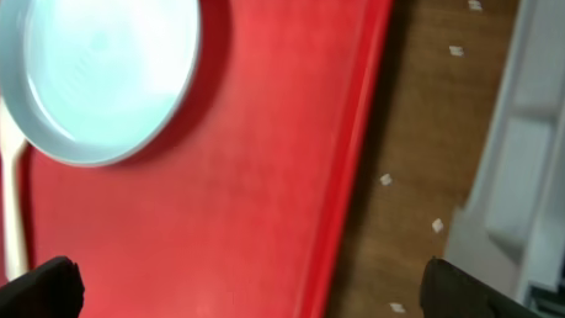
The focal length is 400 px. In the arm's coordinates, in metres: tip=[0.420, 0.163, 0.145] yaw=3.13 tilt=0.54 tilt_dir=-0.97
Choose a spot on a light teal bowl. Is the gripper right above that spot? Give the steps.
Light teal bowl: pixel (97, 20)
Where the gripper would land: (331, 193)
Offset right in the picture ≈ -0.174 m
Offset up in the picture ≈ 0.119 m
Picture right, in the arm's axes = (cos(yaw), sin(yaw)) = (cos(3.13), sin(3.13)) = (-1.000, 0.012)
Picture up, in the arm's axes = (-sin(yaw), cos(yaw)) = (-0.012, -1.000)
Move = offset right × picture right + offset up × picture up = -0.174 × (-1.000, 0.012) + 0.119 × (-0.012, -1.000) = (0.173, -0.121) m
Goal = tip + move = (0.420, 0.163) + (0.173, -0.121) = (0.593, 0.042) m
Distance to move = √(0.173² + (-0.121)²) = 0.211 m
Lined up (within 0.02 m)? 0.211 ≥ 0.02, so no
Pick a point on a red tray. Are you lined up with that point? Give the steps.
Red tray: pixel (196, 228)
Where the gripper would land: (331, 193)
Offset right in the picture ≈ -0.093 m
Offset up in the picture ≈ -0.030 m
Picture right, in the arm's axes = (cos(yaw), sin(yaw)) = (cos(3.13), sin(3.13)) = (-1.000, 0.012)
Picture up, in the arm's axes = (-sin(yaw), cos(yaw)) = (-0.012, -1.000)
Move = offset right × picture right + offset up × picture up = -0.093 × (-1.000, 0.012) + (-0.030) × (-0.012, -1.000) = (0.093, 0.029) m
Goal = tip + move = (0.420, 0.163) + (0.093, 0.029) = (0.513, 0.192) m
Distance to move = √(0.093² + 0.029²) = 0.097 m
Lined up (within 0.02 m)? 0.097 ≥ 0.02, so no
